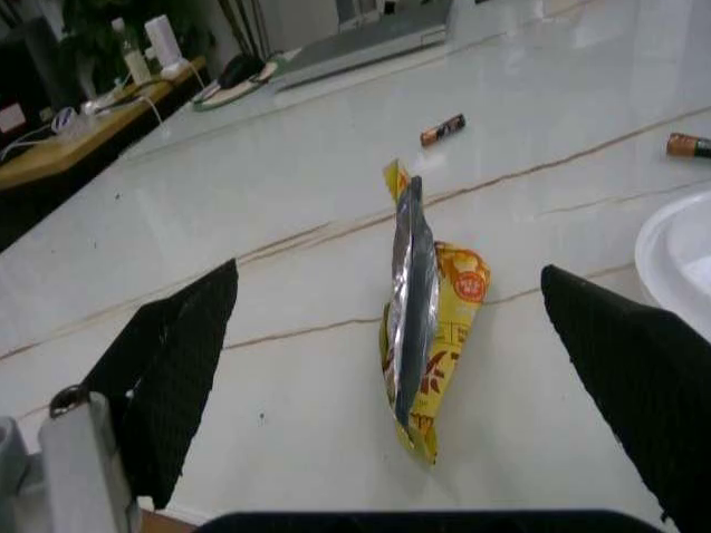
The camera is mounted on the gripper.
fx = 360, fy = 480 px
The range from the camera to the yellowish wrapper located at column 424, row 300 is 0.147 m.
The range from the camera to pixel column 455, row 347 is 0.168 m.
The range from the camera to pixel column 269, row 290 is 0.266 m.
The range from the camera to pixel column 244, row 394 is 0.209 m.
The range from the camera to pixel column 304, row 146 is 0.425 m.
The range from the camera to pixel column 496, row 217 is 0.240 m.
